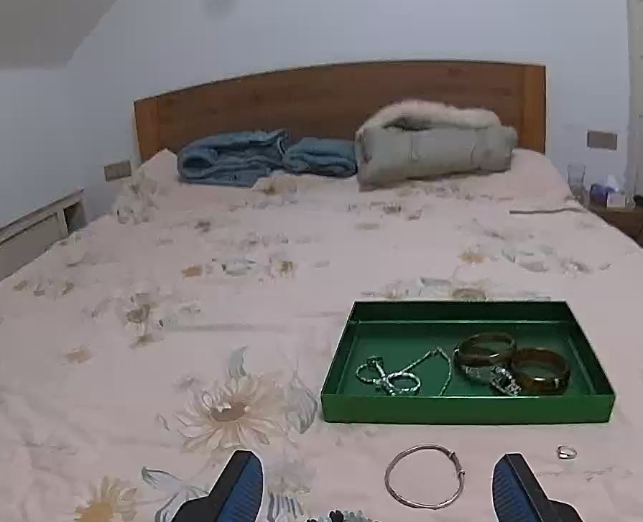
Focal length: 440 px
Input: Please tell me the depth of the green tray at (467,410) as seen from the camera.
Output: 38.4 cm
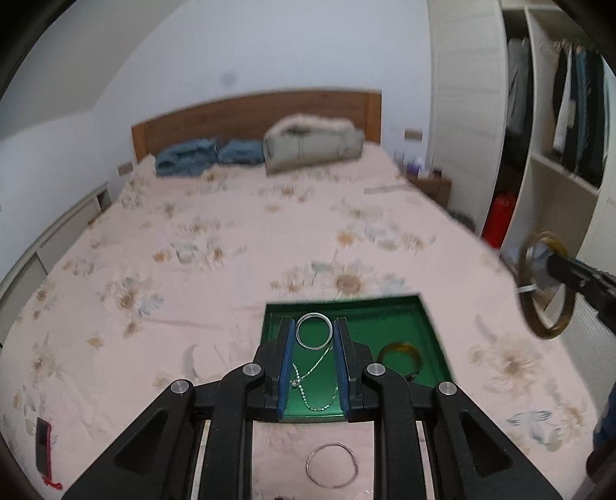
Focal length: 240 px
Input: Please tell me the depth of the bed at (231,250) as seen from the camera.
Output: 62.1 cm
